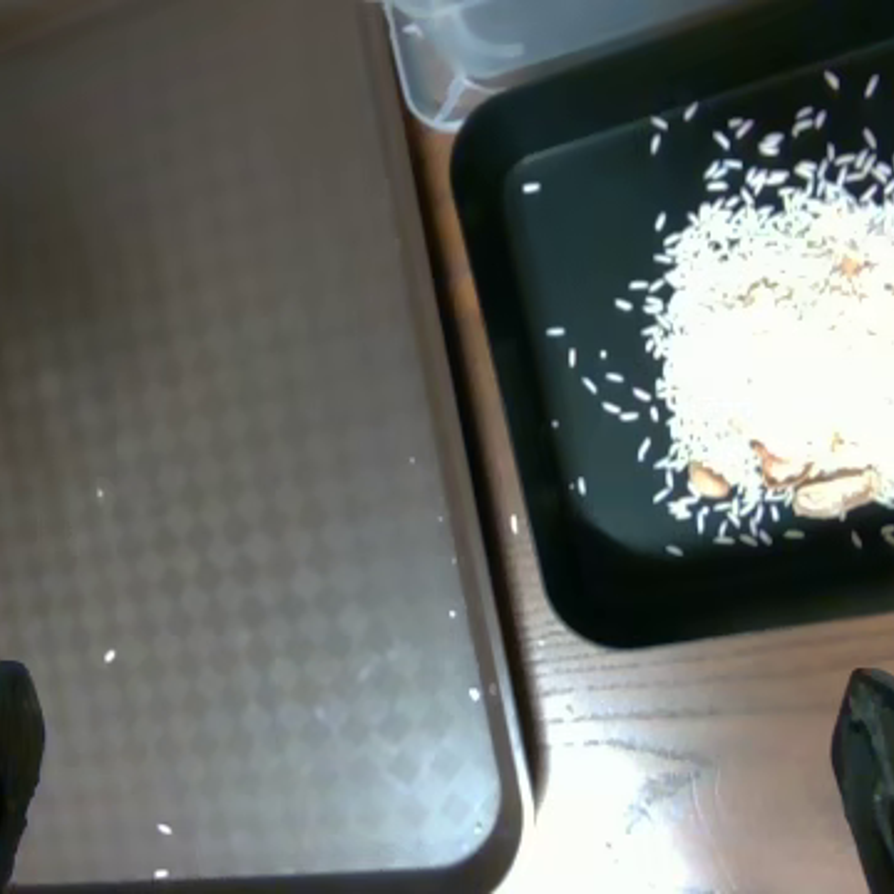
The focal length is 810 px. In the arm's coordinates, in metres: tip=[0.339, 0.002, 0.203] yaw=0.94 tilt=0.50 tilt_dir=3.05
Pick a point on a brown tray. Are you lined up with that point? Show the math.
Brown tray: pixel (222, 569)
Spot straight below the gripper: (584, 535)
Gap right in the image ≈ -0.150 m
Gap up in the image ≈ -0.020 m
Image right, in the arm's axes = (cos(yaw), sin(yaw)) = (cos(0.94), sin(0.94)) = (0.590, 0.808)
Image up, in the arm's axes = (-sin(yaw), cos(yaw)) = (-0.808, 0.590)
Move = gap right × image right + gap up × image up = -0.150 × (0.590, 0.808) + (-0.020) × (-0.808, 0.590) = (-0.072, -0.133) m
New position = tip + move = (0.339, 0.002) + (-0.072, -0.133) = (0.267, -0.131) m
Length of the move = √((-0.072)² + (-0.133)²) = 0.151 m
Lined up (within 0.02 m)? 0.151 ≥ 0.02, so no
